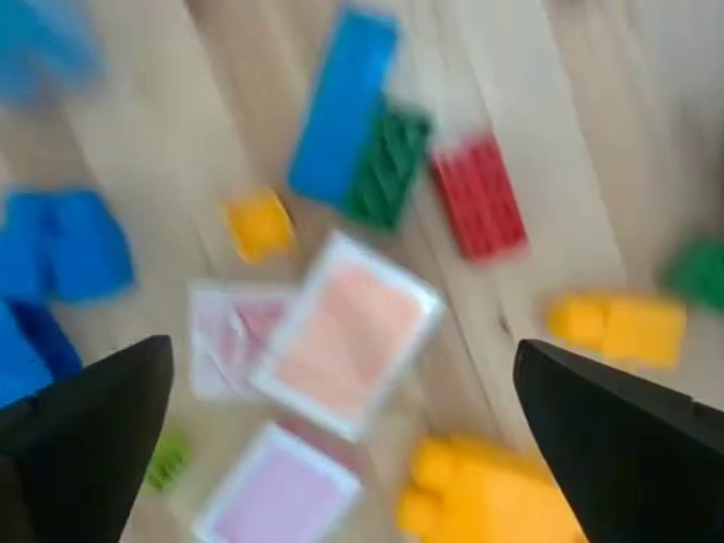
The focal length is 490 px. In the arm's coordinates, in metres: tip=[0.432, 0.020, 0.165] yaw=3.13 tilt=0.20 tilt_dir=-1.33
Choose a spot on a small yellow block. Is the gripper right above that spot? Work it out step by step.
Small yellow block: at (258, 219)
Spot straight below the gripper: (336, 264)
Gap right in the image ≈ -0.042 m
Gap up in the image ≈ 0.022 m
Image right, in the arm's axes = (cos(yaw), sin(yaw)) = (cos(3.13), sin(3.13)) = (-1.000, 0.012)
Image up, in the arm's axes = (-sin(yaw), cos(yaw)) = (-0.012, -1.000)
Move = gap right × image right + gap up × image up = -0.042 × (-1.000, 0.012) + 0.022 × (-0.012, -1.000) = (0.042, -0.023) m
Goal = tip + move = (0.432, 0.020) + (0.042, -0.023) = (0.474, -0.003) m
Distance to move = √(0.042² + (-0.023)²) = 0.048 m
Lined up (within 0.02 m)? 0.048 ≥ 0.02, so no
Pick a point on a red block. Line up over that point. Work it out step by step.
Red block: at (469, 171)
Spot straight below the gripper: (336, 264)
Gap right in the image ≈ 0.068 m
Gap up in the image ≈ 0.048 m
Image right, in the arm's axes = (cos(yaw), sin(yaw)) = (cos(3.13), sin(3.13)) = (-1.000, 0.012)
Image up, in the arm's axes = (-sin(yaw), cos(yaw)) = (-0.012, -1.000)
Move = gap right × image right + gap up × image up = 0.068 × (-1.000, 0.012) + 0.048 × (-0.012, -1.000) = (-0.069, -0.047) m
Goal = tip + move = (0.432, 0.020) + (-0.069, -0.047) = (0.363, -0.027) m
Distance to move = √((-0.069)² + (-0.047)²) = 0.083 m
Lined up before moving (within 0.02 m)? 0.083 ≥ 0.02, so no
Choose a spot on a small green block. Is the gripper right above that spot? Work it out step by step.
Small green block: at (711, 273)
Spot straight below the gripper: (336, 264)
Gap right in the image ≈ 0.195 m
Gap up in the image ≈ -0.005 m
Image right, in the arm's axes = (cos(yaw), sin(yaw)) = (cos(3.13), sin(3.13)) = (-1.000, 0.012)
Image up, in the arm's axes = (-sin(yaw), cos(yaw)) = (-0.012, -1.000)
Move = gap right × image right + gap up × image up = 0.195 × (-1.000, 0.012) + (-0.005) × (-0.012, -1.000) = (-0.195, 0.007) m
Goal = tip + move = (0.432, 0.020) + (-0.195, 0.007) = (0.237, 0.027) m
Distance to move = √((-0.195)² + 0.007²) = 0.195 m
Lined up (within 0.02 m)? 0.195 ≥ 0.02, so no
